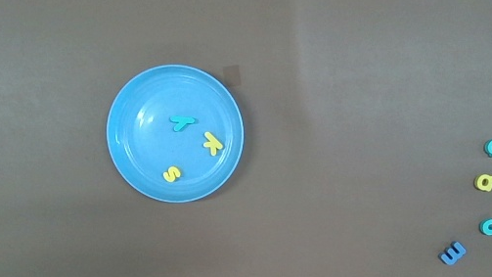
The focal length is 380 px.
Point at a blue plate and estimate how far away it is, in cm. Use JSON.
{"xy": [174, 124], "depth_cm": 56.3}
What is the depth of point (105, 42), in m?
0.55
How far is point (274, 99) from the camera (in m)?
0.57
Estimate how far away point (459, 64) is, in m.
0.56
